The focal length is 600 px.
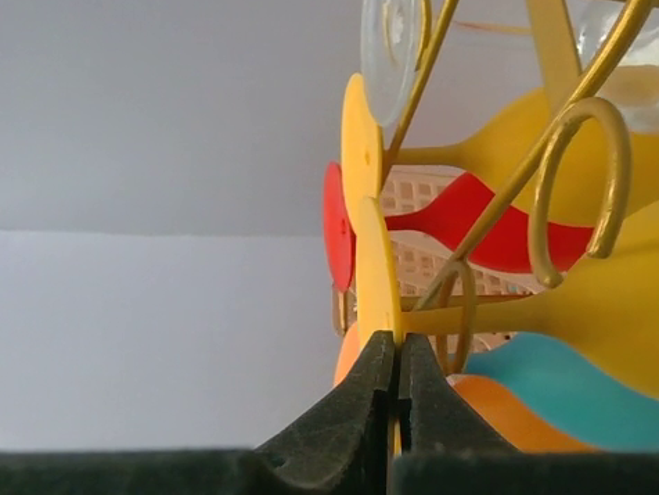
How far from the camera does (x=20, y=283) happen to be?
1.003 metres

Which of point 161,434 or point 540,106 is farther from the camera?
point 161,434

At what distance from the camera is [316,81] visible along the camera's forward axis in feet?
2.346

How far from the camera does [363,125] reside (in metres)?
0.285

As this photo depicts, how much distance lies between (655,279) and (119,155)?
0.796m

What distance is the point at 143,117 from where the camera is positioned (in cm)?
77.2

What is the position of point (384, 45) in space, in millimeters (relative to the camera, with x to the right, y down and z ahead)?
(22, -77, 232)

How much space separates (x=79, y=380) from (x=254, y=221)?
0.350 m

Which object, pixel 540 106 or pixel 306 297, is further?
pixel 306 297

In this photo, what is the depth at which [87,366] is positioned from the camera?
3.135 ft

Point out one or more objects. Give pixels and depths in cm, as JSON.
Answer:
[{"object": "curled hook", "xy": [619, 182], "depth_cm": 9.1}]

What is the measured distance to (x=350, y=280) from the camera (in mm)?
334

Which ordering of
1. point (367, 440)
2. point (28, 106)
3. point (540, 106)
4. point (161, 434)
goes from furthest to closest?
1. point (161, 434)
2. point (28, 106)
3. point (540, 106)
4. point (367, 440)

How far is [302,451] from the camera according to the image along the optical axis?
78 mm

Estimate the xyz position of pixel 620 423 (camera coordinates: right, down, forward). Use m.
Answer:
(0.122, 0.074, 0.234)

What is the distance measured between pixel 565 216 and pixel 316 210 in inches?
28.21

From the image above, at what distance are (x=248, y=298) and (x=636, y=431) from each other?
831 millimetres

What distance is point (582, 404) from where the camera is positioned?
0.773 ft
